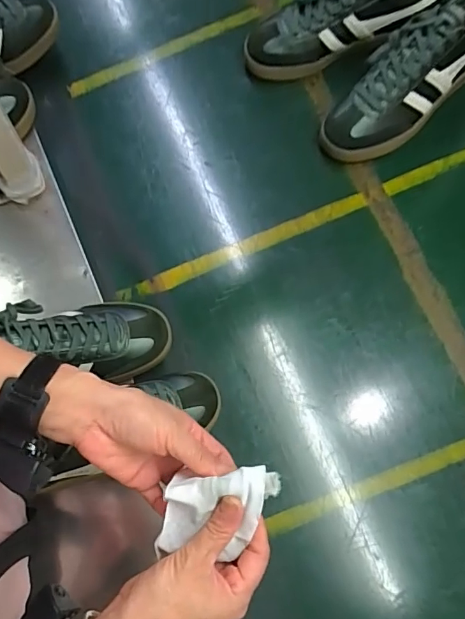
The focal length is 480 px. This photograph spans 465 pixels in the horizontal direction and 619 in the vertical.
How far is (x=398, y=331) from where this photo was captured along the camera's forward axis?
2.149ft

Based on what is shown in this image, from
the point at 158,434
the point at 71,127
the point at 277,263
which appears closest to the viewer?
the point at 158,434

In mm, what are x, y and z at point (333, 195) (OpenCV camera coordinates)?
(133, -145, 737)

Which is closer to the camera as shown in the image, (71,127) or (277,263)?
(277,263)

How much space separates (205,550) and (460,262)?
0.565m

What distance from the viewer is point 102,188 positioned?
0.715m

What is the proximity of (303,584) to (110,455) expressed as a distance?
12.88 inches

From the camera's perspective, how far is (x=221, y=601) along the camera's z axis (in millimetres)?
297

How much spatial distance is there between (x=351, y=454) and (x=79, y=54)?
27.67 inches

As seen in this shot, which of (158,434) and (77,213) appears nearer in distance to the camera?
(158,434)

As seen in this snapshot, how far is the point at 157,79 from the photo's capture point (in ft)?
2.549

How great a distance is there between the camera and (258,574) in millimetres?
313

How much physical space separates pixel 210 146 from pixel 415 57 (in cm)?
26.7

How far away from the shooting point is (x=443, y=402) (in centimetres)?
62.4

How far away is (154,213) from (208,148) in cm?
12.6

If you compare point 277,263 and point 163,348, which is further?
point 277,263

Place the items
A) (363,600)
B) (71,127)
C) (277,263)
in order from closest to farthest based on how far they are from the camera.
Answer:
(363,600), (277,263), (71,127)

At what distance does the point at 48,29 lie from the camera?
74.1cm

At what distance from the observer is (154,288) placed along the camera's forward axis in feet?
2.166

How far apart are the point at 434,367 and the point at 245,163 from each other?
0.376 m

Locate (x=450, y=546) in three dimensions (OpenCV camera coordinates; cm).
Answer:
(25.5, 28.2, 55.2)

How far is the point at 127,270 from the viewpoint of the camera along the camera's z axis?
66.4 cm

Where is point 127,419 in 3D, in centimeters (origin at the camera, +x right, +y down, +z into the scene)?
(-7.7, 8.1, 33.2)
